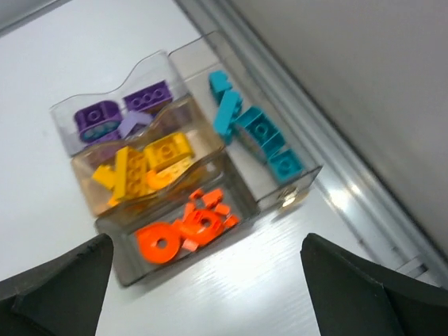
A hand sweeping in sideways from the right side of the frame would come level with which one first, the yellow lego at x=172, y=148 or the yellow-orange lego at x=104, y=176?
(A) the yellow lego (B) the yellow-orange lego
A
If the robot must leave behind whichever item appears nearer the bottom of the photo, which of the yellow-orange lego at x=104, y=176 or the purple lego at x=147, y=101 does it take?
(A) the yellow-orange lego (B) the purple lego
B
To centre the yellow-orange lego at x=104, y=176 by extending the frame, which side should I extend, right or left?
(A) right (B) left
B
